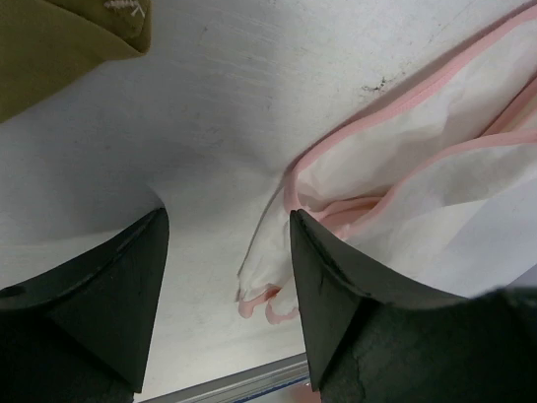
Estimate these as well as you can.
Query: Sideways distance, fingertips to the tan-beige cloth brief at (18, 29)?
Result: Left: 4.2 centimetres.
